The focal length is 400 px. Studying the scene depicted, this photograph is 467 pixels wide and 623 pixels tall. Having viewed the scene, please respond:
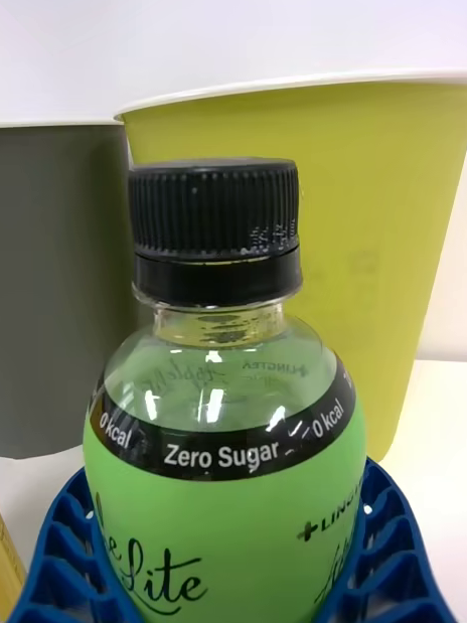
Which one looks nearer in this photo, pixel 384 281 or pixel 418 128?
pixel 418 128

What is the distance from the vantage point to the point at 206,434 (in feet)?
0.258

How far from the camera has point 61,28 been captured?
0.312 metres

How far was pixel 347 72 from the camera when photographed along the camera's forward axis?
29.3 centimetres

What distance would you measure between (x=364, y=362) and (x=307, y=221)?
90mm

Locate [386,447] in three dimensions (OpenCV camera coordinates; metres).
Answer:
(0.107, 0.095, 0.275)

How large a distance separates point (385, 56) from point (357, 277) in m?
0.199

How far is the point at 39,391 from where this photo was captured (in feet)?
0.909

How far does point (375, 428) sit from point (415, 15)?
0.279 metres

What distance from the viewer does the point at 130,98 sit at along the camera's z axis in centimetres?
32.7

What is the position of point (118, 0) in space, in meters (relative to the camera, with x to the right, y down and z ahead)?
(-0.087, -0.235, 0.297)

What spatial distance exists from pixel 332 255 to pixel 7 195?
179mm

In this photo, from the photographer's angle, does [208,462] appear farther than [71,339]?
No

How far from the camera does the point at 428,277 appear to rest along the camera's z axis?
0.218 metres

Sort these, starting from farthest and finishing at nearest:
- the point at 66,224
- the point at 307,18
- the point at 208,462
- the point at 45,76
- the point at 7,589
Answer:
1. the point at 45,76
2. the point at 307,18
3. the point at 66,224
4. the point at 7,589
5. the point at 208,462

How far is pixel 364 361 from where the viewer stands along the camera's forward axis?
215mm

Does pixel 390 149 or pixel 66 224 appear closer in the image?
pixel 390 149

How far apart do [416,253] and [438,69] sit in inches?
6.90

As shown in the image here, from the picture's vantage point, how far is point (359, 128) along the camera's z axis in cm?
15.1

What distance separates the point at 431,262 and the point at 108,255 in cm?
20.9

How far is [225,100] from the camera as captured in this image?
149mm

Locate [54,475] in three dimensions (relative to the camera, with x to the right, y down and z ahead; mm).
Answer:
(-129, 119, 281)

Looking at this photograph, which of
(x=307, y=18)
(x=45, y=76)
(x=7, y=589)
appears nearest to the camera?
(x=7, y=589)
